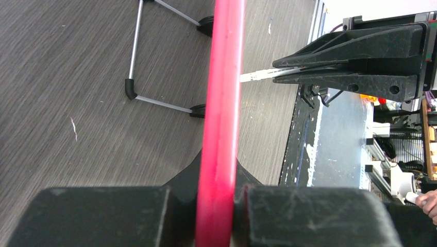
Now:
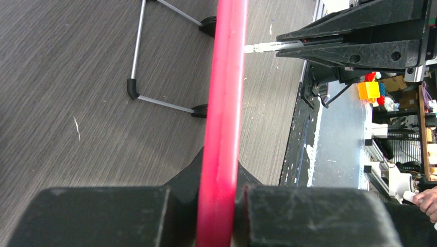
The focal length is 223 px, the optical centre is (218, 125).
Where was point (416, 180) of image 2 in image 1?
[418, 180]
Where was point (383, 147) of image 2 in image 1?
[385, 147]
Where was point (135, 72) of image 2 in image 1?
[132, 73]
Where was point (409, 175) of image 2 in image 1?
[412, 175]
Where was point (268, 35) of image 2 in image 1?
[267, 35]
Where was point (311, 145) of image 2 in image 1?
[311, 144]
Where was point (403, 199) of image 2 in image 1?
[405, 199]
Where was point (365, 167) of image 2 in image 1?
[366, 166]
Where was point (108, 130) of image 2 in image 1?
[105, 130]
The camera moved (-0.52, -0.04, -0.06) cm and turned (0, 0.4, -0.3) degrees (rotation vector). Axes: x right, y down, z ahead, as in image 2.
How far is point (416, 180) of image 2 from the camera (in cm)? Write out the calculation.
Match in image 1: (418, 180)
Lens distortion: small
Corrected for the turn = (418, 180) rotated by (0, -0.4, 0.3) degrees = (415, 181)
Disparity in x = 415 - 416 = -1 px, too small to triangulate
Depth ≈ 97.0 cm
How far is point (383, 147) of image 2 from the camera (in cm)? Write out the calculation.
Match in image 1: (385, 147)
Lens distortion: small
Corrected for the turn = (385, 147) rotated by (0, -0.4, 0.3) degrees = (382, 148)
Disparity in x = 382 - 383 = -1 px, too small to triangulate
Depth ≈ 349.7 cm
